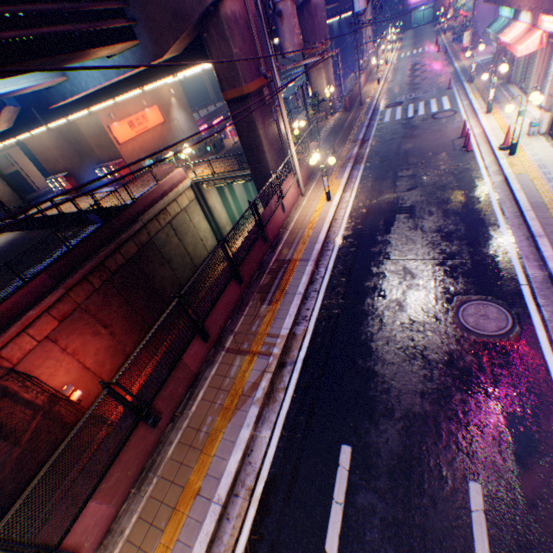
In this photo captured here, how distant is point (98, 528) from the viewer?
5219 mm

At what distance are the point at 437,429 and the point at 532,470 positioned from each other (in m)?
1.37

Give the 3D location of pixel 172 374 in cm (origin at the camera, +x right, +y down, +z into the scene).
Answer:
(-255, 240, 678)

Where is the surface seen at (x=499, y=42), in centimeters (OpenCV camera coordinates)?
(1272, -1331, 1574)

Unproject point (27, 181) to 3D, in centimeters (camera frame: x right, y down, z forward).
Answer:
(-3536, -1354, 3922)

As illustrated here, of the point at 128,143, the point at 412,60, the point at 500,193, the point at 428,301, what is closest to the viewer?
the point at 428,301

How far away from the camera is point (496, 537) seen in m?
4.10

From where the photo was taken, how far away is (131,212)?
1747cm

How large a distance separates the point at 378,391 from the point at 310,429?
1.70 metres

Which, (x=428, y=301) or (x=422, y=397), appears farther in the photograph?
(x=428, y=301)

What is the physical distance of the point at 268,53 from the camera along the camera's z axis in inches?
407

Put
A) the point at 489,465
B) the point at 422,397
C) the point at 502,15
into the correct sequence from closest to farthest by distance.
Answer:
the point at 489,465 → the point at 422,397 → the point at 502,15

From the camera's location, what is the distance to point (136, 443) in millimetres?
5930

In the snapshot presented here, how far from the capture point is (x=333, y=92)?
24938 millimetres

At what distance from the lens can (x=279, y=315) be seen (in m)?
8.39

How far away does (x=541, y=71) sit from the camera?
13.7 metres

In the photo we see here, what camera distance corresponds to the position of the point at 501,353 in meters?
5.99

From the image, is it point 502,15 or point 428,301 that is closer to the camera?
point 428,301

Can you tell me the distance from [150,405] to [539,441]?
24.1 ft

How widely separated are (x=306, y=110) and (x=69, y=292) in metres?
18.9

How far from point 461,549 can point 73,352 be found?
1695cm

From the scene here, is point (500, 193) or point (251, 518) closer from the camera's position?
point (251, 518)

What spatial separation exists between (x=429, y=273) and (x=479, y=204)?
4.11 m
